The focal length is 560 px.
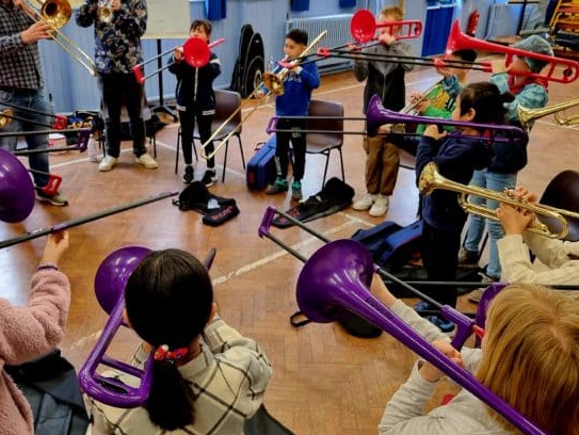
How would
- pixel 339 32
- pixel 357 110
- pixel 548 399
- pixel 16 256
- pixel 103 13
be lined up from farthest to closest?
1. pixel 339 32
2. pixel 357 110
3. pixel 103 13
4. pixel 16 256
5. pixel 548 399

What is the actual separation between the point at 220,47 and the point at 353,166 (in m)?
3.66

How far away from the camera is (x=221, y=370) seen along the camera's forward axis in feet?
4.48

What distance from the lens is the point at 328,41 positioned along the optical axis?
974 cm

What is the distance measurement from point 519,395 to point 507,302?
0.63 feet

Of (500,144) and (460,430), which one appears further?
(500,144)

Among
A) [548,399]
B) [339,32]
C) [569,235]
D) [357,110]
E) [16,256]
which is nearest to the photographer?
[548,399]

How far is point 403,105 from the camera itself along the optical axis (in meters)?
4.75

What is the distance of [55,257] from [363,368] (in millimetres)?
1869

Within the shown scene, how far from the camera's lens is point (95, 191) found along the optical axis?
16.3ft

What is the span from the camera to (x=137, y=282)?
48.4 inches

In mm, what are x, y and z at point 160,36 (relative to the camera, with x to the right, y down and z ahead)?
(-1486, -2079, 6369)

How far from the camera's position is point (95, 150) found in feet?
18.8

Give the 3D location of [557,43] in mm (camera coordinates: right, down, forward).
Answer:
(5442, -3554, 11621)

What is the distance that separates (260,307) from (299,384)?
0.72 metres

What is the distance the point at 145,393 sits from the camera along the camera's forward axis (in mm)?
1221

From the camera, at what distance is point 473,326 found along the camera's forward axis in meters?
1.52

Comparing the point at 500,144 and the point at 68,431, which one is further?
the point at 500,144

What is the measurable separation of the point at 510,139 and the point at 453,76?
1096 millimetres

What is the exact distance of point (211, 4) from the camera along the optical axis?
25.5 feet

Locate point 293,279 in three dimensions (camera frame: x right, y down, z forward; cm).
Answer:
(3, 43, 384)

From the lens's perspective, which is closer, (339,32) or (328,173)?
(328,173)

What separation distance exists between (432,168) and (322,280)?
123 cm
